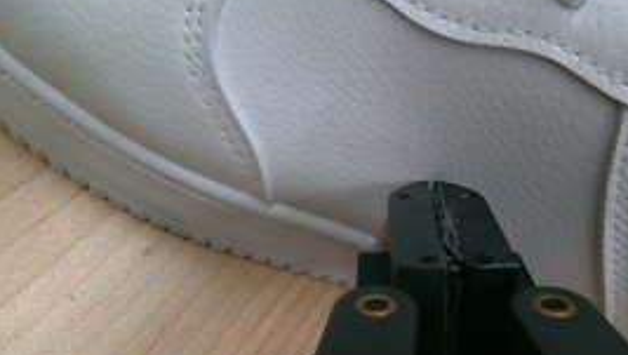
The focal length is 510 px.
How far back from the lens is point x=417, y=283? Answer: 0.076 m
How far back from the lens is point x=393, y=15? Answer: 0.087 m
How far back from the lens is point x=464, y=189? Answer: 0.097 m
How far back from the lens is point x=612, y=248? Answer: 0.088 m
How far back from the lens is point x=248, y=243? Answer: 0.132 m
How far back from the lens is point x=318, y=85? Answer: 0.096 m
